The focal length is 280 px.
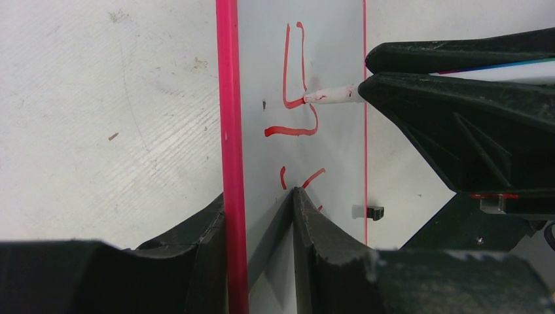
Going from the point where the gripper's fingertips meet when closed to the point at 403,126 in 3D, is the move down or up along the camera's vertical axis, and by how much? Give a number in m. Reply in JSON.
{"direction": "up", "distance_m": 0.032}

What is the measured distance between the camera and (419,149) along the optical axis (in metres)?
0.13

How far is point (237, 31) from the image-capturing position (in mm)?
96

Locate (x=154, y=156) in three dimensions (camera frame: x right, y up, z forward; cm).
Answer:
(-13.8, 0.5, 32.1)

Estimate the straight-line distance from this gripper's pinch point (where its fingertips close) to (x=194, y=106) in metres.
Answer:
0.21

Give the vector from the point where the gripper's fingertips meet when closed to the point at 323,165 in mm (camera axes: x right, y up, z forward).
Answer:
(37, 13, 41)

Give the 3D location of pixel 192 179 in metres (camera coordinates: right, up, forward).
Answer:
(-0.098, -0.022, 0.329)

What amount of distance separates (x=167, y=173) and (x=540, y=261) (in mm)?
548

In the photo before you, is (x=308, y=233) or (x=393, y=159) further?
(x=393, y=159)

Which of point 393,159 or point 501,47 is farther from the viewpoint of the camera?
point 393,159

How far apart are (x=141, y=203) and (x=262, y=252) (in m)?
0.26

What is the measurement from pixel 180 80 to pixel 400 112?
266 millimetres

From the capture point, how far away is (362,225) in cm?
31.9

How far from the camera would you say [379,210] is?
0.35 metres

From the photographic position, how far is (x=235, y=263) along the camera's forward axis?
0.320ft

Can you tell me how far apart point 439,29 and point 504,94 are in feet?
1.13

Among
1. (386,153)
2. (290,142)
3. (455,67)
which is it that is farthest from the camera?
(386,153)

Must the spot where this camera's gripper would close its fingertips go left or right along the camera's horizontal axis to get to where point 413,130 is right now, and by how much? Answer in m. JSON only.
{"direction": "right", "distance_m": 0.068}

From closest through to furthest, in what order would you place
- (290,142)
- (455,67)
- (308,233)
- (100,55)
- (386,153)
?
(308,233), (455,67), (290,142), (100,55), (386,153)

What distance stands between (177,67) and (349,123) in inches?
7.95

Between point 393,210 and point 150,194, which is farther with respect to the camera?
point 393,210

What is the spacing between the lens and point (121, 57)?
0.31 m

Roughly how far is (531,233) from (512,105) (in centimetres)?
45.8

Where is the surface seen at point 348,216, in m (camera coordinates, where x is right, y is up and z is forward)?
(0.066, -0.051, 0.259)

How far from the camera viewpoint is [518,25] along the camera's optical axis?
1.288 ft

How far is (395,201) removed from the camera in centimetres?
37.7

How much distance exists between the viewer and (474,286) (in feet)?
0.10
